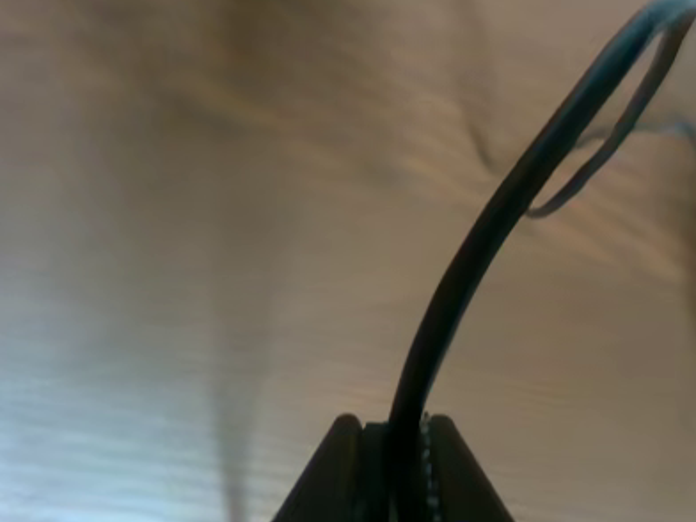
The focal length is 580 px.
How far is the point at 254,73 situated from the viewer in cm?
24.2

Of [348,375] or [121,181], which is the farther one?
[348,375]

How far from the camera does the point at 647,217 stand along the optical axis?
1.056 ft

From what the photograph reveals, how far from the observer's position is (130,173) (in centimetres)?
22.8

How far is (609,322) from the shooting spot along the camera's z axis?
31.7cm

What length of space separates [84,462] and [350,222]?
142 mm

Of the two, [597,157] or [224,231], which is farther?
[597,157]

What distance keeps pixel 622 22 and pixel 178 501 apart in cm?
32.9

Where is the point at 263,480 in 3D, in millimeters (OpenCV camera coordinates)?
(-36, 94, 255)

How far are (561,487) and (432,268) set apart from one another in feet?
0.486

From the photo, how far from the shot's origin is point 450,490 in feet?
0.224

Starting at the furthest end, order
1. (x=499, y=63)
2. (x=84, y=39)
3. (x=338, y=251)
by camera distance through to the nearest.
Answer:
(x=499, y=63) > (x=338, y=251) > (x=84, y=39)

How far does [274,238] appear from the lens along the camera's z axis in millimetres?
249

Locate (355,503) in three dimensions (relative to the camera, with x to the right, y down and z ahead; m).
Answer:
(0.001, 0.031, 0.074)

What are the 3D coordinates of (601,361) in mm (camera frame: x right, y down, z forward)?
(143, 57, 316)

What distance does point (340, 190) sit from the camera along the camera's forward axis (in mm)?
258

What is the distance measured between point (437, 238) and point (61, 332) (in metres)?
0.163

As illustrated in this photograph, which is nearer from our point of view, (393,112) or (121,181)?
(121,181)

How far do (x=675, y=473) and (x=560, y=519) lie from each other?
91 mm

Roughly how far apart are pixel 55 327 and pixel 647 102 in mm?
318

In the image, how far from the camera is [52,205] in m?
0.221

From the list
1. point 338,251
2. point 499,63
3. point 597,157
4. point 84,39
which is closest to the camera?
point 84,39

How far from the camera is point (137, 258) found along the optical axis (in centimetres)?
23.2
